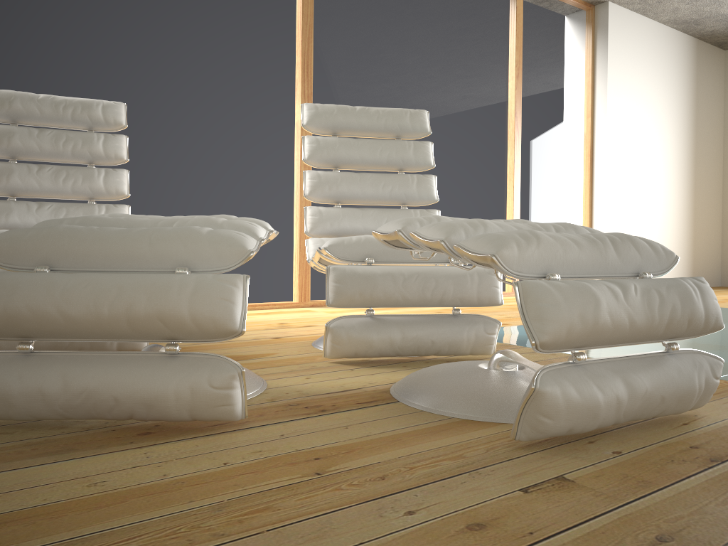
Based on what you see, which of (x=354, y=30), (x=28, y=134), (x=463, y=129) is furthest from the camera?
(x=463, y=129)

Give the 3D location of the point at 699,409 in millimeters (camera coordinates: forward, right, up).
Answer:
(1419, 755, -351)

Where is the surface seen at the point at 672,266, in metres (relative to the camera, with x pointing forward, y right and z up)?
(1.44, 0.70, -0.03)

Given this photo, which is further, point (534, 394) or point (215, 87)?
point (215, 87)

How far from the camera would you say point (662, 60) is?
581 centimetres

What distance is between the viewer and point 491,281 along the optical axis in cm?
196

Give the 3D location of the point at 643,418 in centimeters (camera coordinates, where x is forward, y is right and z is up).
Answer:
(124, 55, -32)

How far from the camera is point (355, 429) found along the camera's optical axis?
123 cm

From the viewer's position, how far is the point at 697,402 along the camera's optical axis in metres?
1.31

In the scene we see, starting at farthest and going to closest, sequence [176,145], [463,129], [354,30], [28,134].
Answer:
[463,129] > [354,30] > [176,145] > [28,134]

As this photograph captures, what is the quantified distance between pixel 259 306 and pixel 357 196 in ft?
4.06

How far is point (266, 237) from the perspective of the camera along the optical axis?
1.53 meters

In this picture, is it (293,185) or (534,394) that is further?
(293,185)

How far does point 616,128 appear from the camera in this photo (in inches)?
211

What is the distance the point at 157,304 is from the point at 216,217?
385mm

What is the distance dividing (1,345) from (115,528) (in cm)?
125

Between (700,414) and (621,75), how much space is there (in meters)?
4.68

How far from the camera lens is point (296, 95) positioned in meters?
3.68

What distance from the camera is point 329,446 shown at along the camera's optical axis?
1.12m

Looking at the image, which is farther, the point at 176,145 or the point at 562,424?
the point at 176,145

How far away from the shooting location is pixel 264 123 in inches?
140

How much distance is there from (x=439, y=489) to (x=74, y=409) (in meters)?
0.70

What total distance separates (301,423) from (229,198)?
234 centimetres
